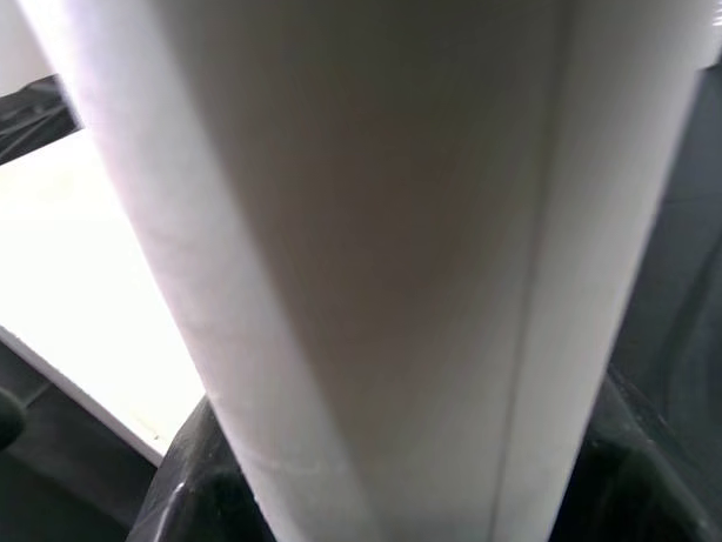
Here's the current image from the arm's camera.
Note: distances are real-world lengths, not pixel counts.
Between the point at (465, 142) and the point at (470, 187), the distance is 0.5 centimeters.
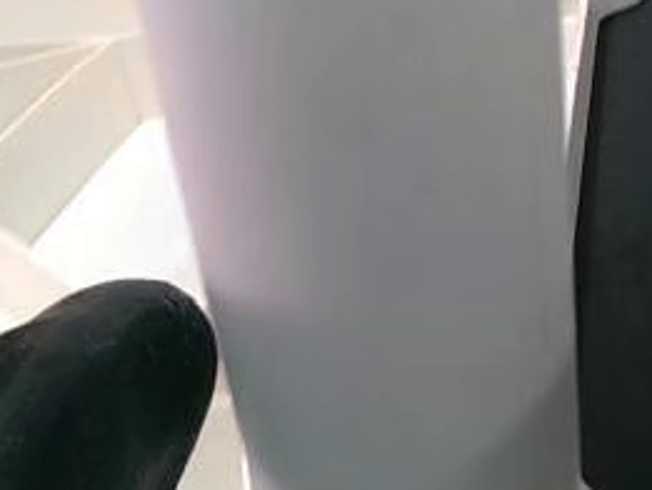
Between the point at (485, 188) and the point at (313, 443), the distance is 3.0 centimeters.
